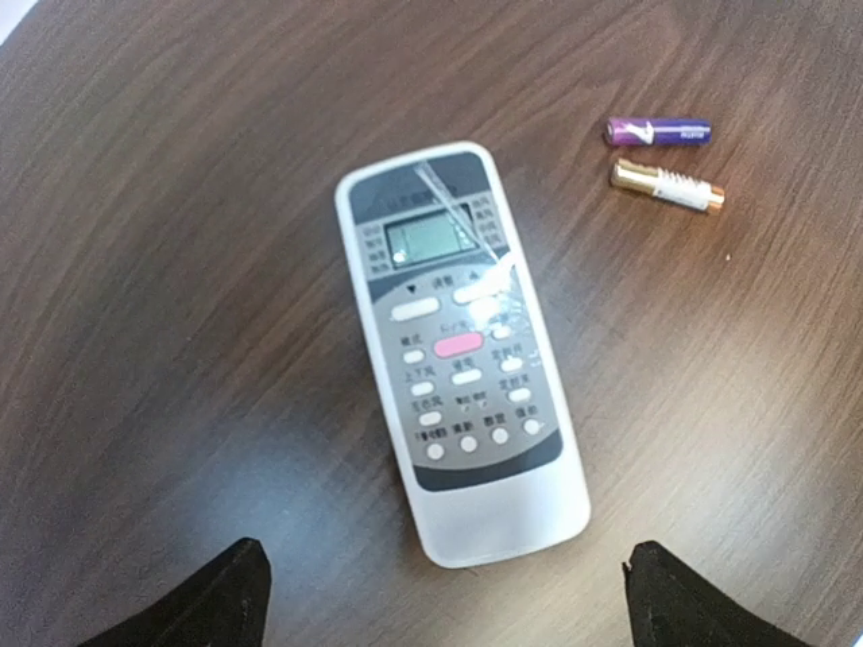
> If you walked around to the far side and faced the camera, would the remote be on your left or right relative to the small gold-brown cylindrical battery near (651, 181)?
right
> If this image were shown on a transparent display and viewed from its back, is the dark blue-purple battery near (627, 131) to the left or right of the remote?
left
> In pixel coordinates where y counts downward from the top row, which of the remote or the dark blue-purple battery near (627, 131) has the larger y value?
the remote
